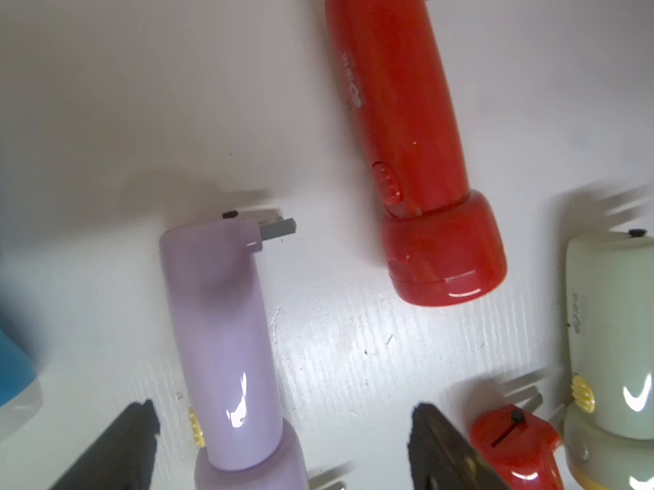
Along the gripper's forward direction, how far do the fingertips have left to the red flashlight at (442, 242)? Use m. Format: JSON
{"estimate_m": 0.058}
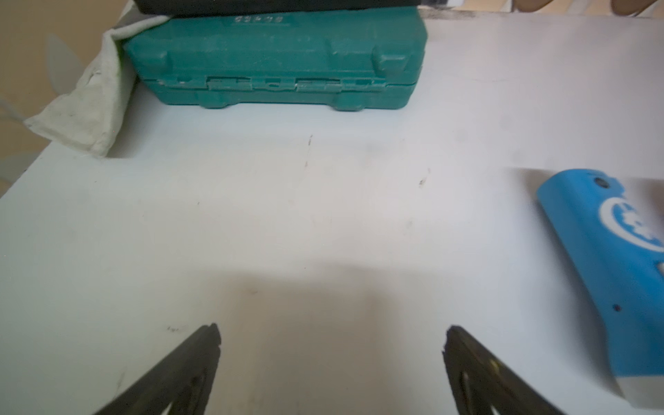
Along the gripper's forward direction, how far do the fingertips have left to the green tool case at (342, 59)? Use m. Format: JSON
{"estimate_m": 0.143}
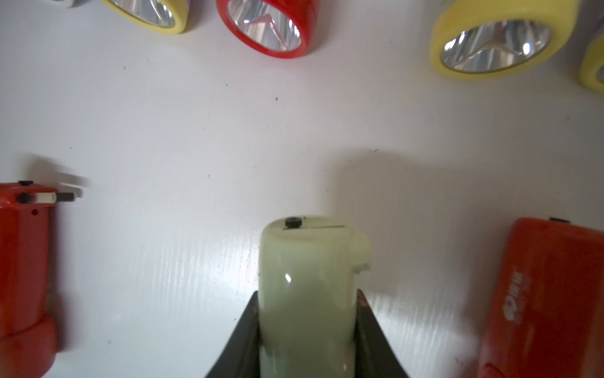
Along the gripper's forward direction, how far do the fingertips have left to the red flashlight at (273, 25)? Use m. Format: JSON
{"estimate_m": 0.072}
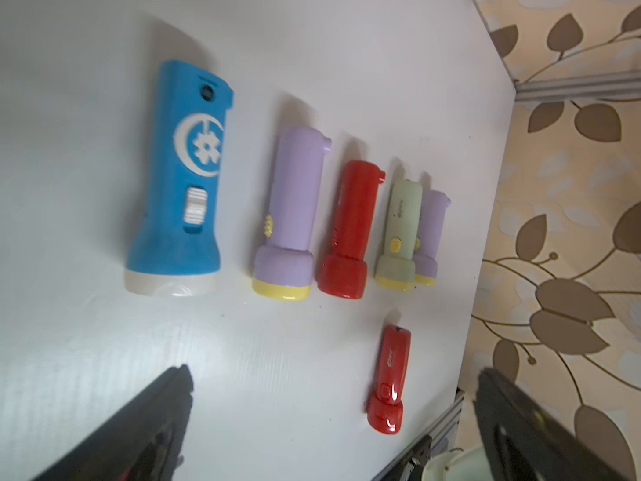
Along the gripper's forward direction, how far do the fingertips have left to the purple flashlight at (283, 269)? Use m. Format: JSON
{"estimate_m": 0.110}
